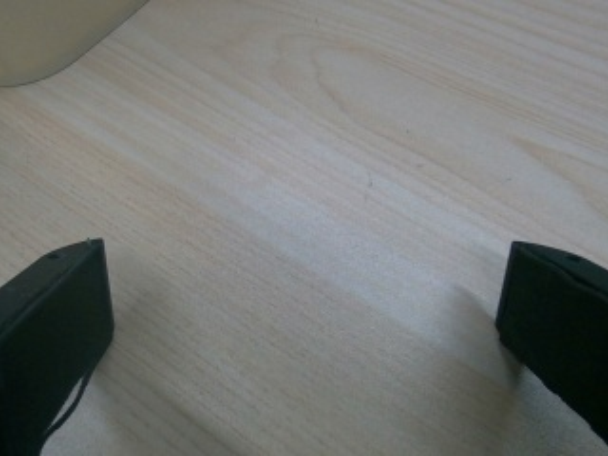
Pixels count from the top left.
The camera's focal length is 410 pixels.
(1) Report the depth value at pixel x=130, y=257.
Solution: 10.2 centimetres
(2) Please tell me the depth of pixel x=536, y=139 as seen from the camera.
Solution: 13.0 centimetres
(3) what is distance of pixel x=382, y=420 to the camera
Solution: 9.1 centimetres
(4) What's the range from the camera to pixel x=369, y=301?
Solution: 10.3 centimetres
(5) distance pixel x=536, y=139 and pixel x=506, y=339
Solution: 6.5 centimetres
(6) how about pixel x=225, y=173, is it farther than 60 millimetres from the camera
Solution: Yes
